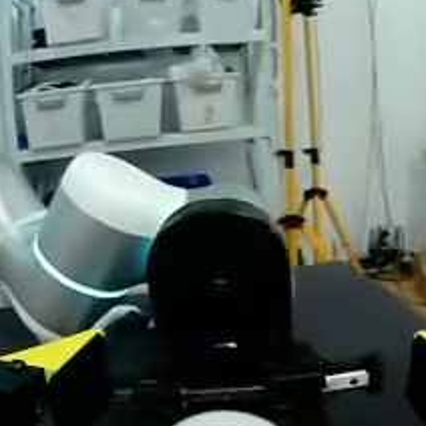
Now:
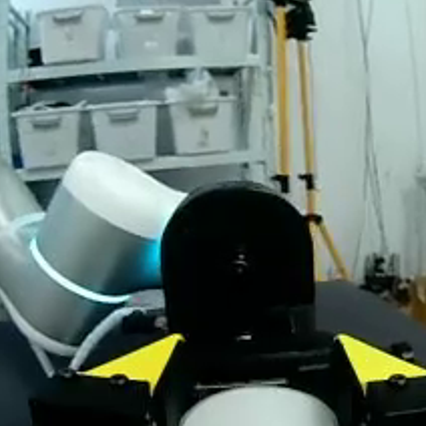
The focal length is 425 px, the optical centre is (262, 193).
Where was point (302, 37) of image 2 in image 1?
[308, 12]
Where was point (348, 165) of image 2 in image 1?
[354, 138]
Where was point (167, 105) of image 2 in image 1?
[172, 83]
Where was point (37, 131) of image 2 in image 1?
[41, 112]
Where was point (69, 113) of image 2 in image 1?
[74, 93]
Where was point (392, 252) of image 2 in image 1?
[397, 224]
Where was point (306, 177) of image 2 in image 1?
[311, 152]
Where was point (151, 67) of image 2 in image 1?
[156, 44]
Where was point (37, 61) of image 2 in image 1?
[41, 41]
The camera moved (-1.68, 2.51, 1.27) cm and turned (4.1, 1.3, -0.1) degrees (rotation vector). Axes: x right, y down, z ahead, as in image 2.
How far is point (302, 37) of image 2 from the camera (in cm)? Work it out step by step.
Match in image 1: (308, 12)
Lens distortion: too large to triangulate
Estimated depth: about 188.1 cm
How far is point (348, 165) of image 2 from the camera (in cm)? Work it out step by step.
Match in image 1: (354, 138)
Lens distortion: small
Without the rotation = (354, 138) rotated by (-4.1, -1.3, 0.1) degrees = (343, 169)
Disparity in x = 343 - 348 = -5 px, too small to triangulate
Estimated depth: about 247.1 cm
